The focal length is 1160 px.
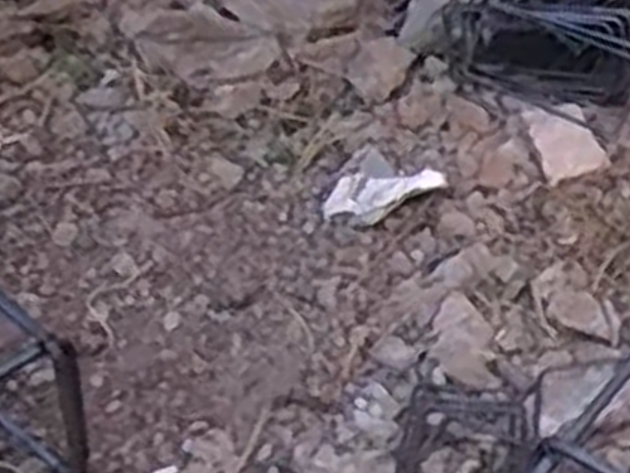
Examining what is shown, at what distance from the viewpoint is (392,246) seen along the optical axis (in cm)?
115.7

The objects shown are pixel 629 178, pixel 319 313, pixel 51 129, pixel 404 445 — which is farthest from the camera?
pixel 51 129

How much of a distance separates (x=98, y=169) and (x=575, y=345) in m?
0.558

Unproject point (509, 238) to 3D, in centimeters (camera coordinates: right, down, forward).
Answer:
(19.7, 0.2, 115.9)

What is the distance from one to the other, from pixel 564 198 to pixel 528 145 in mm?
102

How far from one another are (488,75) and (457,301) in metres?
0.389

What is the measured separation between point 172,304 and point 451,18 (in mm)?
535

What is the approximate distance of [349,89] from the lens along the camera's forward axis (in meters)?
1.386

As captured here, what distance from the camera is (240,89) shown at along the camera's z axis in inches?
54.55

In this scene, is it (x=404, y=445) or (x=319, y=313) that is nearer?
(x=404, y=445)

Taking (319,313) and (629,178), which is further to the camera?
(629,178)

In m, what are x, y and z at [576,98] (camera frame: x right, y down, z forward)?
(0.300, -0.158, 1.299)

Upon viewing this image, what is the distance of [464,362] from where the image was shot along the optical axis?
1.013 meters

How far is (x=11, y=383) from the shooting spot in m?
1.036

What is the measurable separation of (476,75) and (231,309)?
1.485 ft

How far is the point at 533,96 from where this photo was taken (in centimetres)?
133.7

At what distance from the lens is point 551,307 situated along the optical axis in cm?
107.5

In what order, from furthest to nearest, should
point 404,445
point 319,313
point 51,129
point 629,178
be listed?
point 51,129 > point 629,178 > point 319,313 > point 404,445

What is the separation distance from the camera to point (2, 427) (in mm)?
987

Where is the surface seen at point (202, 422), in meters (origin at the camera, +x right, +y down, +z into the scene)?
(-0.094, 0.157, 0.998)

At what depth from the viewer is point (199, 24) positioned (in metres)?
1.479

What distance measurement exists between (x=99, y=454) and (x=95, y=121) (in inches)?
19.79
